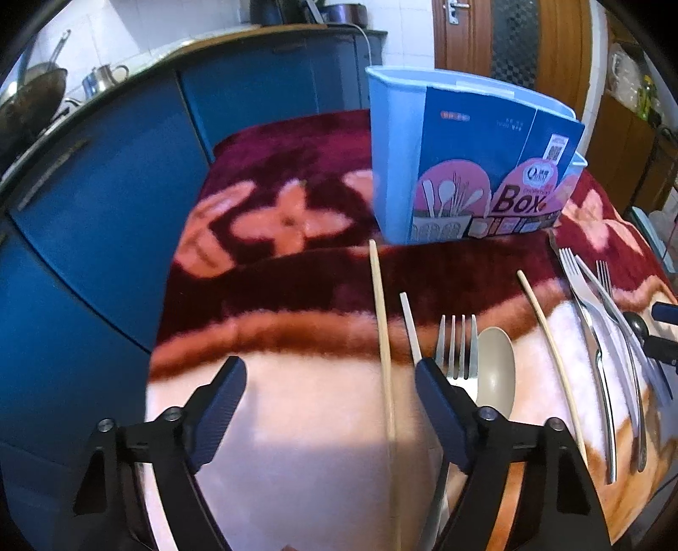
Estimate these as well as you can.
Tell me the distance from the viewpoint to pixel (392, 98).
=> Somewhere near 0.102 m.
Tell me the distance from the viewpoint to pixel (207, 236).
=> Somewhere near 0.218 m.
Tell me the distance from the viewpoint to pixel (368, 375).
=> Somewhere near 0.129 m.
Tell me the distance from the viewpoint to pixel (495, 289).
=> Somewhere near 0.147 m.
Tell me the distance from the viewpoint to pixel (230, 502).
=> Somewhere near 0.095 m.
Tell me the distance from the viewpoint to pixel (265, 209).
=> Somewhere near 0.221 m.
